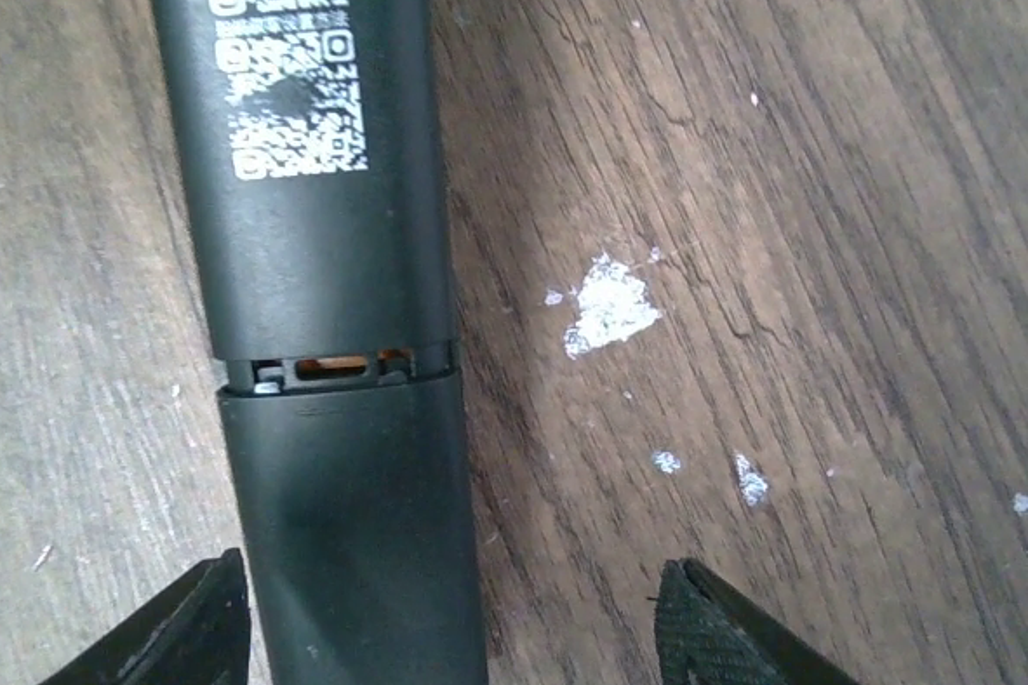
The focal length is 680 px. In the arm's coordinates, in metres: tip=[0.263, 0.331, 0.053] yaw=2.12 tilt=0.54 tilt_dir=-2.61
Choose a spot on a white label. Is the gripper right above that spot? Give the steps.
White label: at (280, 7)
Going straight down, the gripper lands at: (478, 570)
Error right in the picture ≈ -0.027 m
Error up in the picture ≈ 0.081 m
Picture right, in the arm's axes = (cos(yaw), sin(yaw)) = (cos(2.12), sin(2.12)) = (-0.522, 0.853)
Picture up, in the arm's axes = (-sin(yaw), cos(yaw)) = (-0.853, -0.522)
Move = error right · picture right + error up · picture up = -0.027 · (-0.522, 0.853) + 0.081 · (-0.853, -0.522) = (-0.055, -0.065) m
Target = tip + move = (0.263, 0.331) + (-0.055, -0.065) = (0.208, 0.266) m
Distance to move = √((-0.055)² + (-0.065)²) = 0.085 m
Lined up (within 0.02 m)? 0.085 ≥ 0.02, so no
